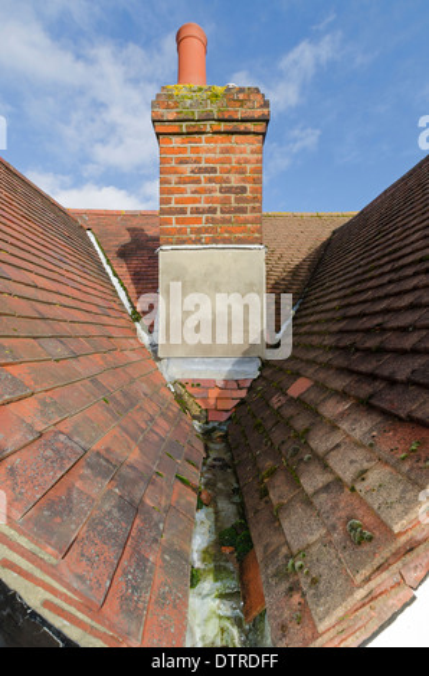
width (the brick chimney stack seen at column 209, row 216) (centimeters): 72
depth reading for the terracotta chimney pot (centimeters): 316
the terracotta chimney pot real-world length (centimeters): 49
